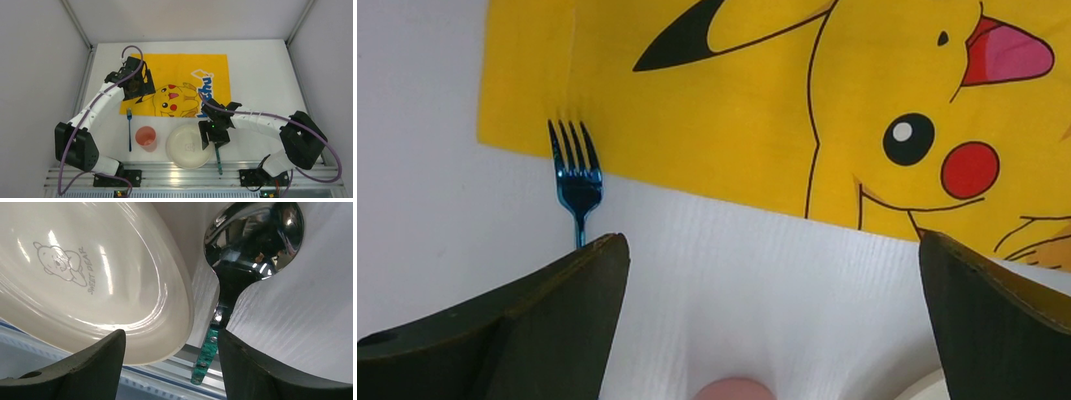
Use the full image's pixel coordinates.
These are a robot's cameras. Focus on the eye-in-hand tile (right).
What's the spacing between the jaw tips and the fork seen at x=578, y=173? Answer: 6.2 inches away.
